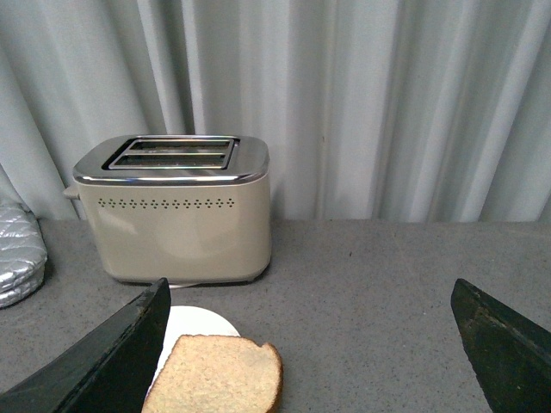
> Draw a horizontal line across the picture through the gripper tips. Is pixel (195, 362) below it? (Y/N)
Y.
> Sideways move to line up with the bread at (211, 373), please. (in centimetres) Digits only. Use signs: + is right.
-7.6
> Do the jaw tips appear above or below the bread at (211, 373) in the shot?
Above.
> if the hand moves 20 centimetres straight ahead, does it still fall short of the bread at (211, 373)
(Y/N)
N.
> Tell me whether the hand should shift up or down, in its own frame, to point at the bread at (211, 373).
down
